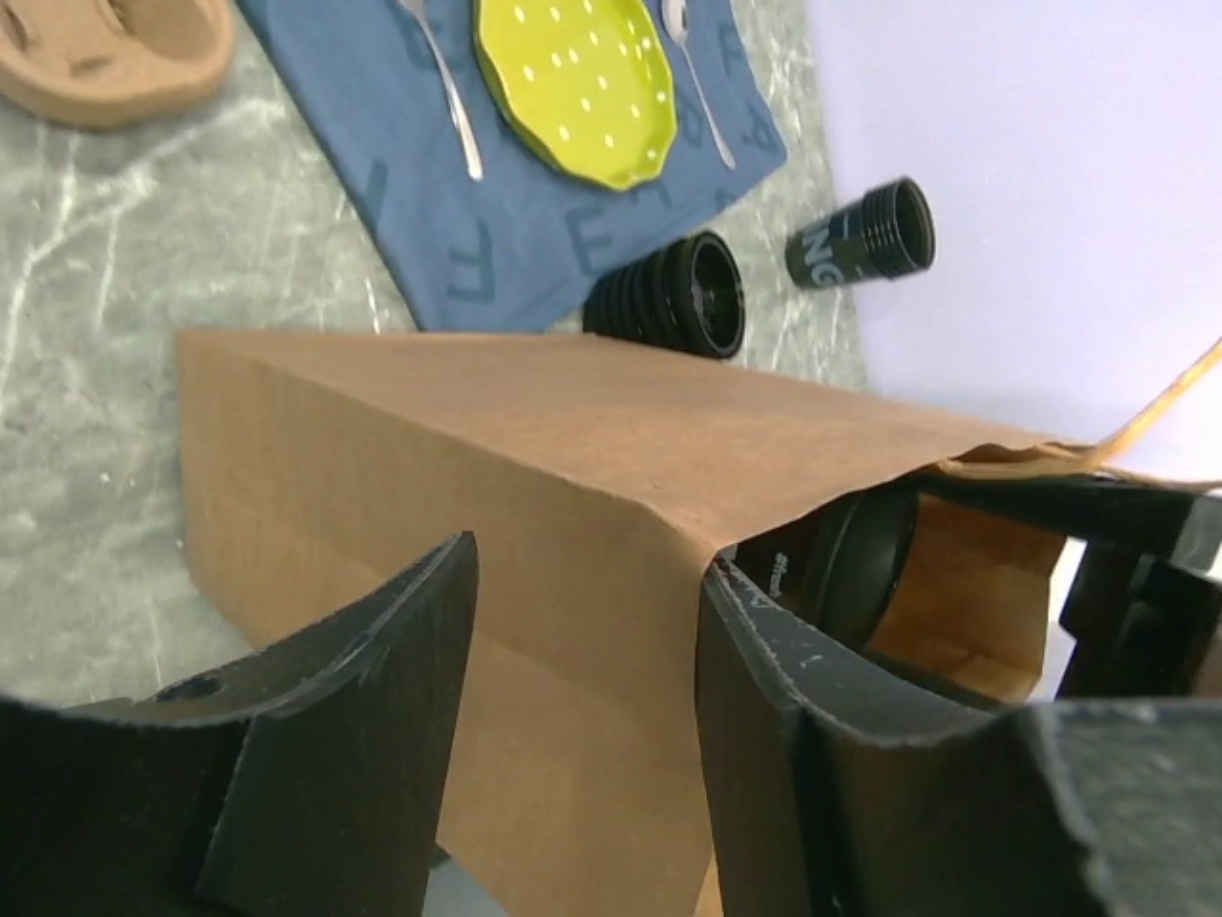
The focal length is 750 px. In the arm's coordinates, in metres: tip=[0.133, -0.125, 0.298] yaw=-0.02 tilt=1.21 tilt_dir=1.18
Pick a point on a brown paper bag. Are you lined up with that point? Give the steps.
Brown paper bag: at (600, 463)
Spot straight below the gripper: (578, 552)
Error right in the image ≈ 0.015 m
Error up in the image ≈ 0.021 m
Image right, in the arm's axes = (cos(yaw), sin(yaw)) = (cos(-0.02), sin(-0.02)) = (1.000, -0.020)
Image up, in the arm's axes = (-sin(yaw), cos(yaw)) = (0.020, 1.000)
Move = error right × image right + error up × image up = 0.015 × (1.000, -0.020) + 0.021 × (0.020, 1.000) = (0.015, 0.021) m
Target = tip + move = (0.133, -0.125) + (0.015, 0.021) = (0.148, -0.104) m
Distance to move = √(0.015² + 0.021²) = 0.026 m
Lined up (within 0.02 m)? 0.026 ≥ 0.02, so no
